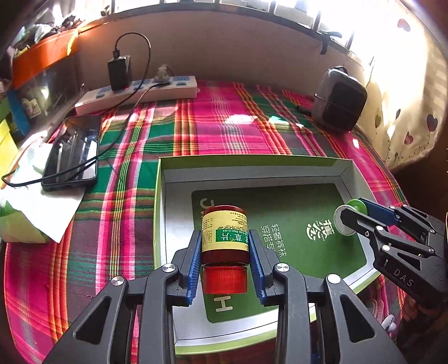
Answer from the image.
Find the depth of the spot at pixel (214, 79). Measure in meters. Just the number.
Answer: 0.388
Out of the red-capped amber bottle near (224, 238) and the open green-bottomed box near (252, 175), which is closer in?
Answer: red-capped amber bottle
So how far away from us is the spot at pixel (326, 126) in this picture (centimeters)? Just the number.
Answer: 29.7
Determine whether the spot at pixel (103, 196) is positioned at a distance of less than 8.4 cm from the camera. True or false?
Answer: false
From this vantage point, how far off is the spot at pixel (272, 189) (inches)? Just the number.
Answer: 7.0
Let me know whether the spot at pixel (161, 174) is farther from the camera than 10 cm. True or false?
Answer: true
